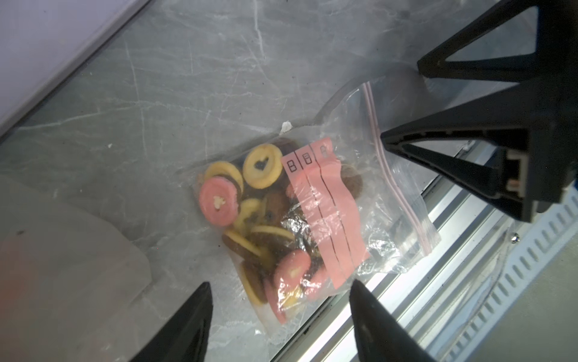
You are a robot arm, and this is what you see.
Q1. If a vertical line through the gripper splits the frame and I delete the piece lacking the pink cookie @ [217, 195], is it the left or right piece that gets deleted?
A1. right

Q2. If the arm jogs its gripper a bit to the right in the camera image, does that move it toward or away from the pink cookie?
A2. away from

